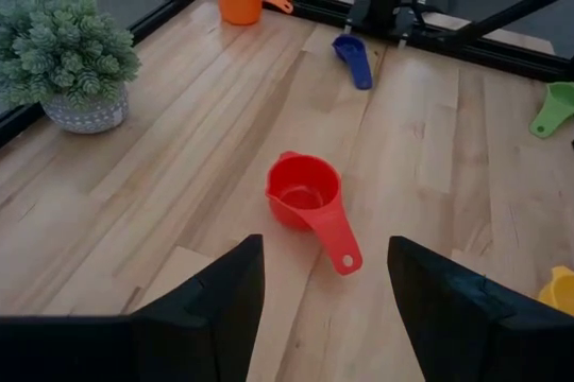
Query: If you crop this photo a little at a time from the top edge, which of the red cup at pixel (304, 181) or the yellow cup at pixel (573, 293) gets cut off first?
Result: the red cup
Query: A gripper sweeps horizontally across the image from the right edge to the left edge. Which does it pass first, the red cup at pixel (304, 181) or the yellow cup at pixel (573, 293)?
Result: the yellow cup
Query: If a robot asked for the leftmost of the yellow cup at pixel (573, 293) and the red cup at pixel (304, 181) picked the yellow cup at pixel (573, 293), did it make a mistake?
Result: yes
